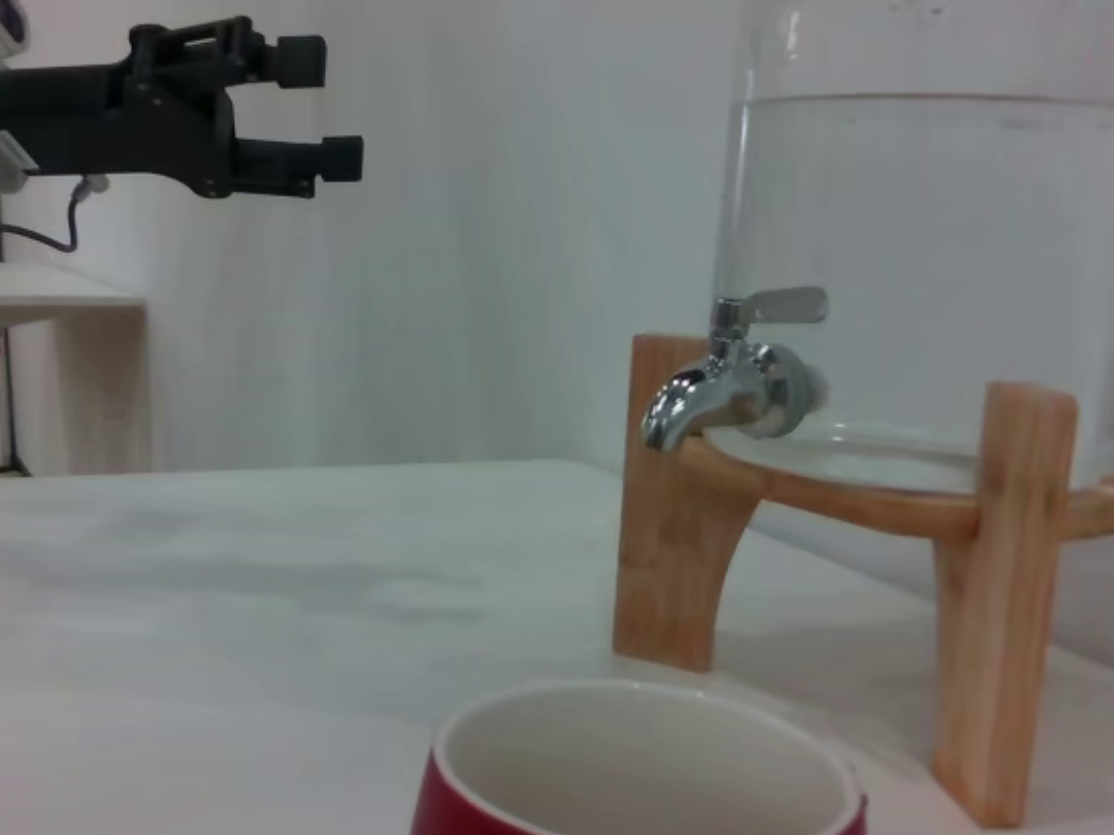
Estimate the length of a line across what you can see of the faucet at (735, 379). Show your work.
Actual size ≈ 4.8 cm
Opposite edges: (726, 297), (742, 431)
Apparent size = √((742 - 726)² + (431 - 297)²) = 135 px
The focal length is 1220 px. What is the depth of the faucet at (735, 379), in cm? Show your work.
Depth = focal length · actual size / apparent size = 1220 · 4.8 / 135 = 43.4 cm
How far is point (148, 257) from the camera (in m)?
2.229
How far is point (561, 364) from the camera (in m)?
1.006
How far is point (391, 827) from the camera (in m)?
0.384
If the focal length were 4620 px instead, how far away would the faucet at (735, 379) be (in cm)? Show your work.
Depth = focal length · actual size / apparent size = 4620 · 4.8 / 135 = 164.3 cm
